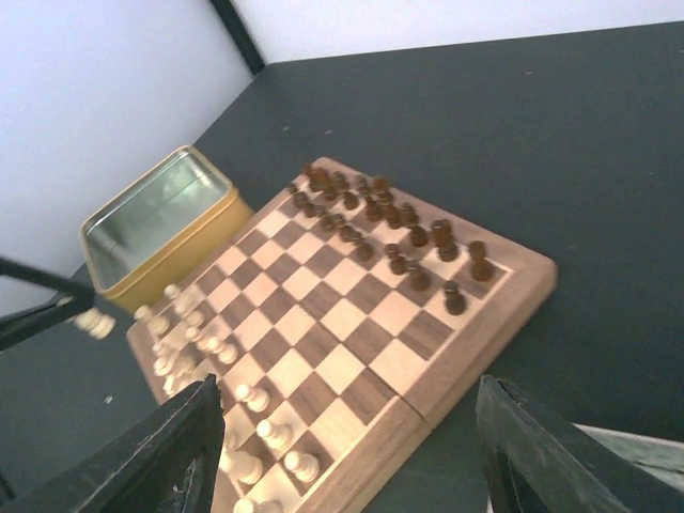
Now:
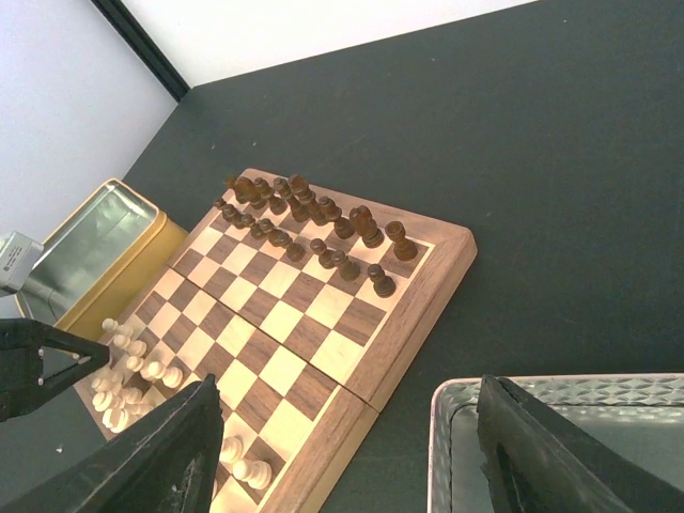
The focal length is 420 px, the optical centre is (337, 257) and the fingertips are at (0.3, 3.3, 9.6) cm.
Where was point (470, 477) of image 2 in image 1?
out of view
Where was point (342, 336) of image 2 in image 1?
[405, 346]
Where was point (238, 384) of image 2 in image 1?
[293, 373]
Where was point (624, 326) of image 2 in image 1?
out of view
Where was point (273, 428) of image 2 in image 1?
[324, 424]
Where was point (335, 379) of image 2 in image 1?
[393, 389]
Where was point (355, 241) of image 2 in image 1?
[427, 251]
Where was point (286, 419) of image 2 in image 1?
[339, 418]
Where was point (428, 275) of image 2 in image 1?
[503, 301]
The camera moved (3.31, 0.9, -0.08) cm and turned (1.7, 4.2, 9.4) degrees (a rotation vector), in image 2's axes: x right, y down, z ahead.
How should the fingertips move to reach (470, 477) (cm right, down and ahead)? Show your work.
Same point in image 1: out of view, so can't triangulate
Depth ≈ 23.4 cm
Right of the camera ≈ 7.5 cm
Down from the camera ≈ 12.4 cm
From the fingertips = (right, down, depth) - fingertips = (7.5, 12.4, 23.4) - (0.3, 3.3, 9.6) = (7.2, 9.1, 13.8) cm
Would the fingertips close on that exact spot? no
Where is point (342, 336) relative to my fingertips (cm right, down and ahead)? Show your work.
Same point in image 1: (405, 346)
Lens distortion: small
Without the rotation = (405, 346) rotated by (-1.7, -4.2, -9.4) degrees = (389, 348)
Disparity in x = 389 - 342 = 47 px
Pixels from centre = 389 - 337 = 52 px
Depth = (focal length * move right - pixels from centre * move ahead) / disparity = (420 * 3.31 - 52 * (-0.08)) / 47 = (1390.2 - (-4.16)) / 47 = 1394.36 / 47 = 29.7 cm
Right of the camera = (x - centre x) * depth / focal length = (342 - 337) * 29.7 / 420 = 0.4 cm
Down from the camera = (y - centre y) * depth / focal length = (336 - 257) * 29.7 / 420 = 5.6 cm
From the fingertips = (right, down, depth) - fingertips = (0.4, 5.6, 29.7) - (0.3, 3.3, 9.6) = (0.1, 2.3, 20.1) cm
Would the fingertips close on that exact spot? no
